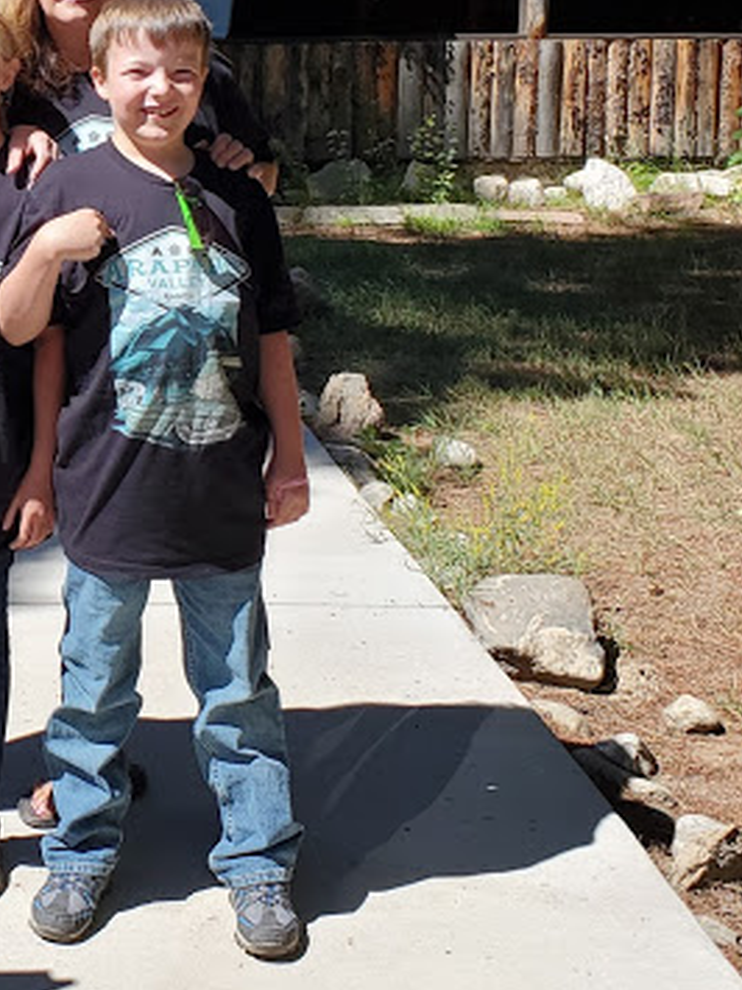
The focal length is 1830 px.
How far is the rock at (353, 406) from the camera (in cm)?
609.8
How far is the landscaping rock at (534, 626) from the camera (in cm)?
420.3
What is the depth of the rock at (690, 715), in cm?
389.6
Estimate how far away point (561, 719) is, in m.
3.826
